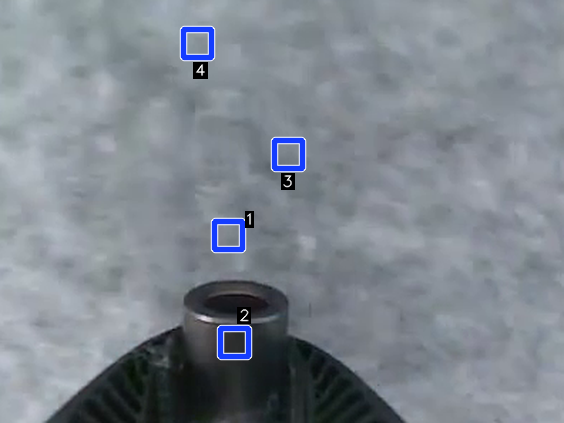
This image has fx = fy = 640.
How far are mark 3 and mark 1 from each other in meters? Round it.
0.02 m
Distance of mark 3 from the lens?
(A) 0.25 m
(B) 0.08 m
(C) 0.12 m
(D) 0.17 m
(C)
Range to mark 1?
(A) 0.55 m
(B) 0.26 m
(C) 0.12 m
(C)
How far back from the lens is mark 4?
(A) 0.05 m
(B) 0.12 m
(B)
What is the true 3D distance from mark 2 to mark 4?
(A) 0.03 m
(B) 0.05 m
(B)
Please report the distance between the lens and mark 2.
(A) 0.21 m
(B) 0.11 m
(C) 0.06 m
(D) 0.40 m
(B)
